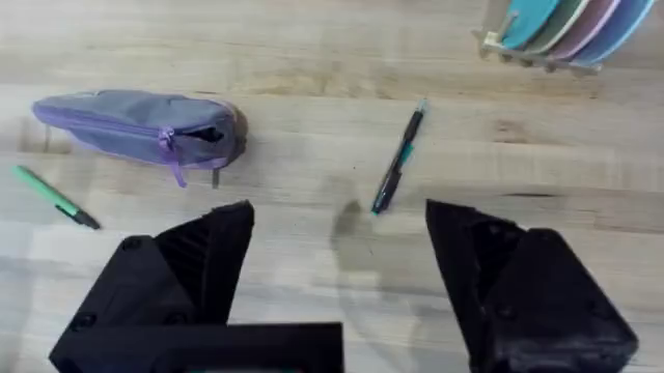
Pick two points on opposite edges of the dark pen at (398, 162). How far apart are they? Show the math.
Real size ≈ 14.3 cm
Endpoints: (377, 214), (423, 102)
Apparent size = sqrt((423 - 377)^2 + (214 - 102)^2) = 121 px
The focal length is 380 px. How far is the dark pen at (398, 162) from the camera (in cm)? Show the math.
Distance from the camera = focal length * real size / apparent size = 380 * 14.3 / 121 = 44.9 cm
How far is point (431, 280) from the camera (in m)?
0.428
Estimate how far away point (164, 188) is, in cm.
47.4
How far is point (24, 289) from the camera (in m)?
0.483
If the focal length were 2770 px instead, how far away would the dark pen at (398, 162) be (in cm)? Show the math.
Distance from the camera = focal length * real size / apparent size = 2770 * 14.3 / 121 = 327.4 cm
